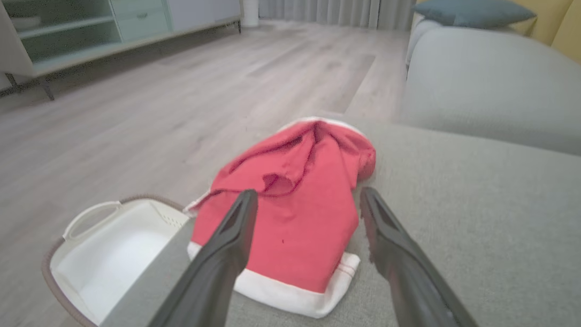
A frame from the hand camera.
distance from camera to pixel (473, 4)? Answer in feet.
4.3

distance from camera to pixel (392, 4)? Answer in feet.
10.3

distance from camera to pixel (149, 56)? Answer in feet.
7.0

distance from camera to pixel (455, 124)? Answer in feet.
1.7

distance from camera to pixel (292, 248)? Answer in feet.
0.7

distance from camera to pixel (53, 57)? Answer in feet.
4.9

